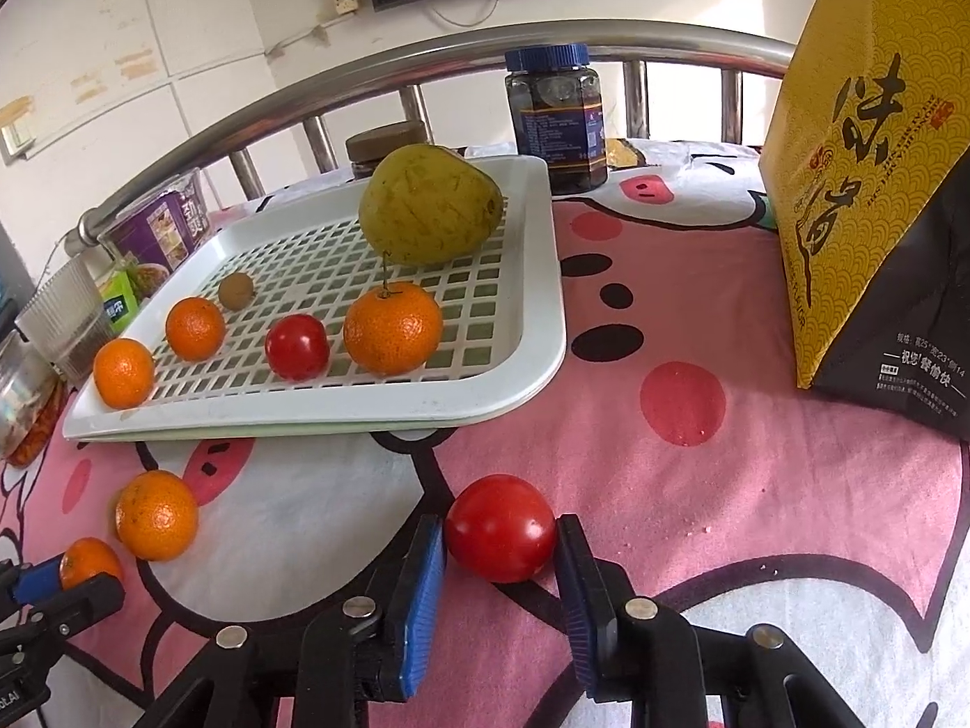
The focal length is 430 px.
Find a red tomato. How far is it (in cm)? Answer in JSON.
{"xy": [499, 528], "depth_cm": 10.7}
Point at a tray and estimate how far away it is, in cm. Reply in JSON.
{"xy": [306, 254], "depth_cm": 27.5}
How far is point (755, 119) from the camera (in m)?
1.057
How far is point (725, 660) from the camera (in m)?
0.065
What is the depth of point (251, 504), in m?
0.154
